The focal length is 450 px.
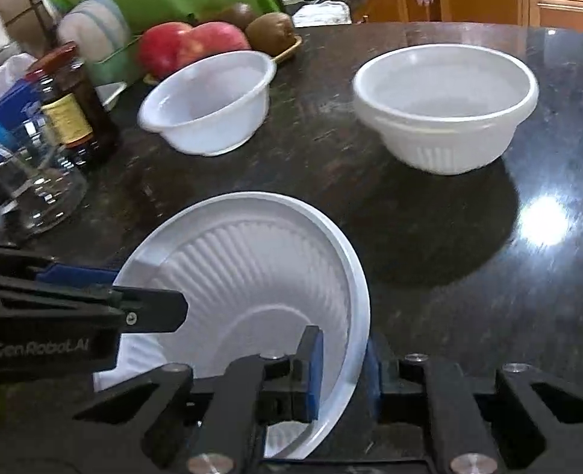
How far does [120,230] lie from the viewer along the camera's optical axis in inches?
14.77

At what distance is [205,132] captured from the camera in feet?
1.180

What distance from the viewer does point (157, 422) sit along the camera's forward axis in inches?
2.79

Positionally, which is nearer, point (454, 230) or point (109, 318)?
point (109, 318)

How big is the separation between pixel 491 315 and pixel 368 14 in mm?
1282

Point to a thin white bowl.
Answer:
(208, 102)

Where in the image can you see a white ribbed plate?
(249, 266)

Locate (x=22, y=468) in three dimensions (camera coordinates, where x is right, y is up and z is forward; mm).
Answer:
(-41, -34, 52)

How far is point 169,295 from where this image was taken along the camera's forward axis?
182 millimetres

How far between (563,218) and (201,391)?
265 millimetres

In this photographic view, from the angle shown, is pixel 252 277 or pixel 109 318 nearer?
pixel 109 318

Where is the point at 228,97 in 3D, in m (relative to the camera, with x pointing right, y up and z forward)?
(-0.066, 0.141, 0.441)

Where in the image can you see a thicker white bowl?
(445, 109)

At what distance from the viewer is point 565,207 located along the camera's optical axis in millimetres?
264

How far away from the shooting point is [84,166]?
462 millimetres

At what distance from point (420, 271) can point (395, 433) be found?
0.103 m

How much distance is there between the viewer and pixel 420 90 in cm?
34.0

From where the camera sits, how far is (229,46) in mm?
446

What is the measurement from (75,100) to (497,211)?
413mm
